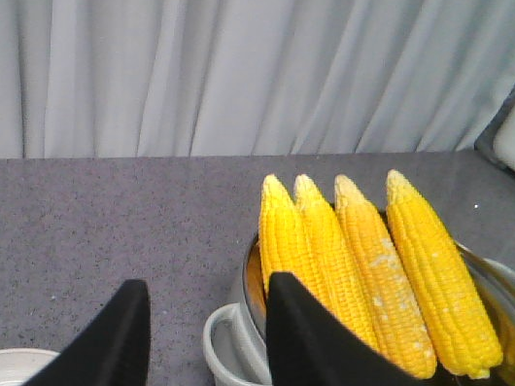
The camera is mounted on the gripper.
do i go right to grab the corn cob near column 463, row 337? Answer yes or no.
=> yes
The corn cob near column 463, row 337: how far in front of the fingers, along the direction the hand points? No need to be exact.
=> 8in
